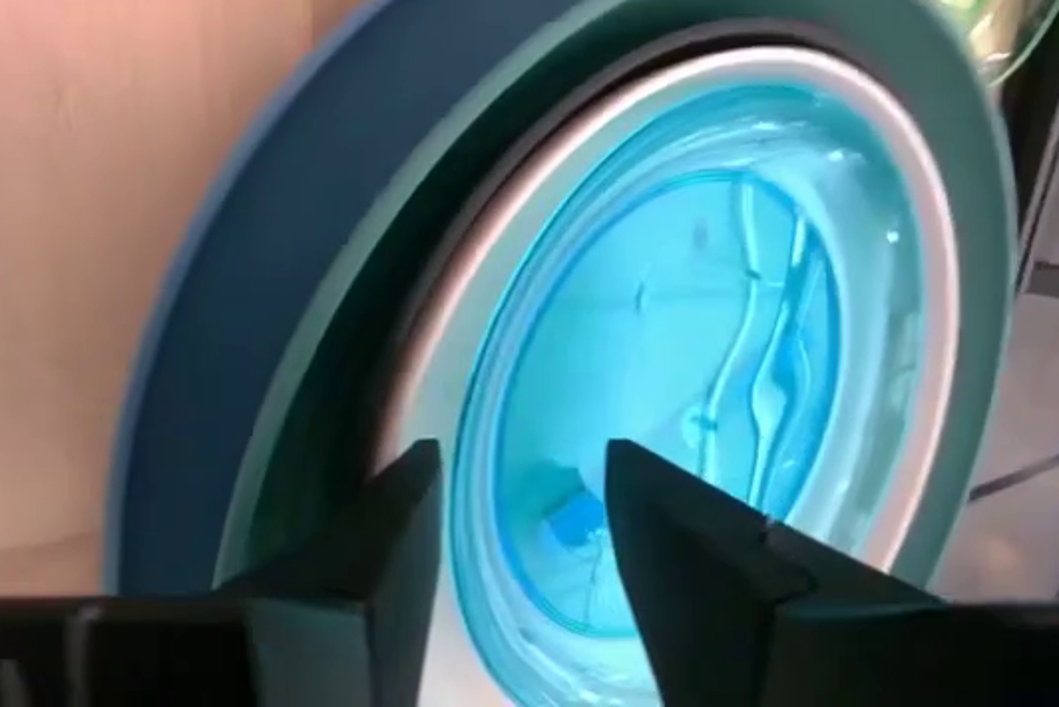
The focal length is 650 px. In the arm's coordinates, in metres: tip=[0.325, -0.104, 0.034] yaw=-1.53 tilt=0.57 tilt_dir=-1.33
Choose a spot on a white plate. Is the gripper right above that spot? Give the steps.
White plate: pixel (460, 317)
Where the gripper would land: (492, 438)
Error right in the picture ≈ -0.012 m
Error up in the picture ≈ 0.026 m
Picture right, in the arm's axes = (cos(yaw), sin(yaw)) = (cos(-1.53), sin(-1.53)) = (0.041, -0.999)
Picture up, in the arm's axes = (-sin(yaw), cos(yaw)) = (0.999, 0.041)
Move = error right × picture right + error up × picture up = -0.012 × (0.041, -0.999) + 0.026 × (0.999, 0.041) = (0.025, 0.013) m
Target = tip + move = (0.325, -0.104) + (0.025, 0.013) = (0.350, -0.091) m
Distance to move = √(0.025² + 0.013²) = 0.028 m
Lined up (within 0.02 m)? 0.028 ≥ 0.02, so no
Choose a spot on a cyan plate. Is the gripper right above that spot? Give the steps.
Cyan plate: pixel (713, 331)
Where the gripper would land: (492, 438)
Error right in the picture ≈ 0.069 m
Error up in the picture ≈ 0.011 m
Picture right, in the arm's axes = (cos(yaw), sin(yaw)) = (cos(-1.53), sin(-1.53)) = (0.041, -0.999)
Picture up, in the arm's axes = (-sin(yaw), cos(yaw)) = (0.999, 0.041)
Move = error right × picture right + error up × picture up = 0.069 × (0.041, -0.999) + 0.011 × (0.999, 0.041) = (0.014, -0.068) m
Target = tip + move = (0.325, -0.104) + (0.014, -0.068) = (0.339, -0.172) m
Distance to move = √(0.014² + (-0.068)²) = 0.069 m
Lined up (within 0.02 m)? 0.069 ≥ 0.02, so no
